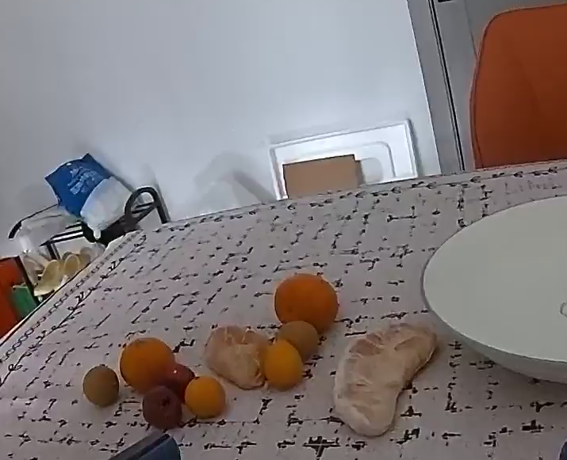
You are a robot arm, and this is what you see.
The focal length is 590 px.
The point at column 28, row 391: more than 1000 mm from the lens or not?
nope

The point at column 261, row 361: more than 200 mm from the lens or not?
yep

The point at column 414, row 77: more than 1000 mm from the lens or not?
yep

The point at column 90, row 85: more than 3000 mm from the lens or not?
nope

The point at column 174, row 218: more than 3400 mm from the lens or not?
nope

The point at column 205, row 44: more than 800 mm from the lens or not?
yep

